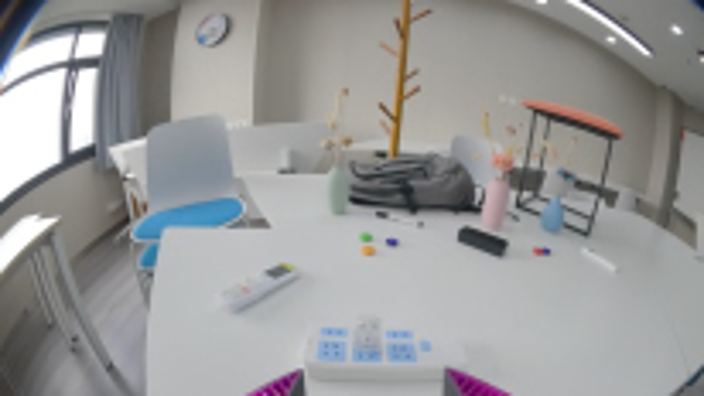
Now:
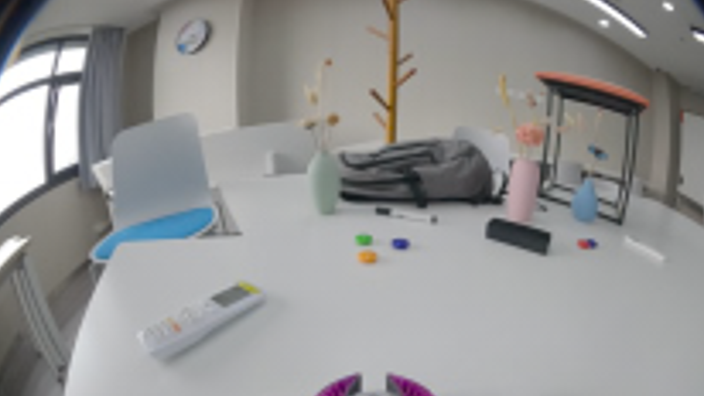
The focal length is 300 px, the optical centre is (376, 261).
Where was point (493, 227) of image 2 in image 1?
[464, 233]
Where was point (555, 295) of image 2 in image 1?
[498, 286]
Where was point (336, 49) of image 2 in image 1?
[349, 51]
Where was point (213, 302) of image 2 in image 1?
[267, 274]
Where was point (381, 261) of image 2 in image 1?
[378, 254]
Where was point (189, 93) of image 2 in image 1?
[207, 85]
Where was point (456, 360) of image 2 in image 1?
[418, 316]
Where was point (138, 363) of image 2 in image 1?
[213, 314]
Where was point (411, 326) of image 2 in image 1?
[393, 296]
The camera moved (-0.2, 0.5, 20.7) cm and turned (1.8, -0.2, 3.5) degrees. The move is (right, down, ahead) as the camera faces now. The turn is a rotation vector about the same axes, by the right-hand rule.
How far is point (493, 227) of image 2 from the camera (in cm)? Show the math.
Match in image 1: (464, 233)
Lens distortion: too large to triangulate
Depth by eye ≈ 55.2 cm
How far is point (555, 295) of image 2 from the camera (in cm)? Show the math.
Match in image 1: (498, 286)
Lens distortion: too large to triangulate
Depth by eye ≈ 38.1 cm
